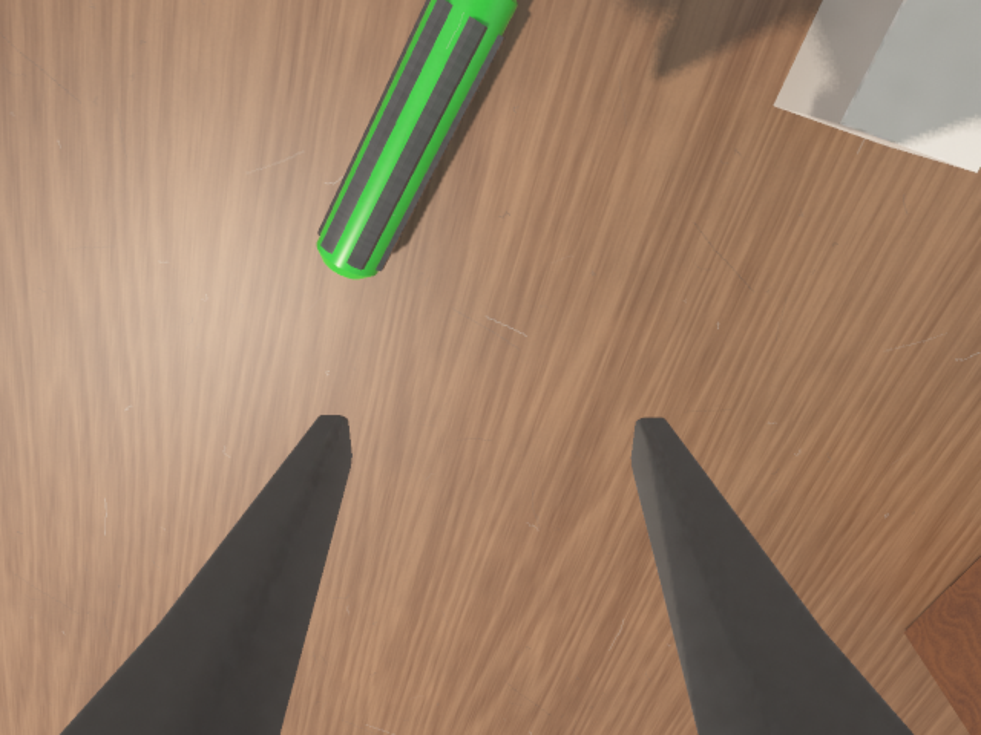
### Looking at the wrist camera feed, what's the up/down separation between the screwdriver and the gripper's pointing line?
It's 2.5 cm up.

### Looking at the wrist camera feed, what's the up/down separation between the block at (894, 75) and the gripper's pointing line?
It's 3.9 cm up.

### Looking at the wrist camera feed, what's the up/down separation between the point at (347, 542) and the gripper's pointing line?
It's 11.1 cm down.

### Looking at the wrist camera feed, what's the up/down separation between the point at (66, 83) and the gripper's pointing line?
It's 3.3 cm up.

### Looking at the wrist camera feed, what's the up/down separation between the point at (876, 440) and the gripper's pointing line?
It's 6.6 cm down.

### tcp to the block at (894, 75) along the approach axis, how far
Close to 6.4 cm.

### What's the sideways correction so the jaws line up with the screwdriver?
1.9 cm to the left or so.

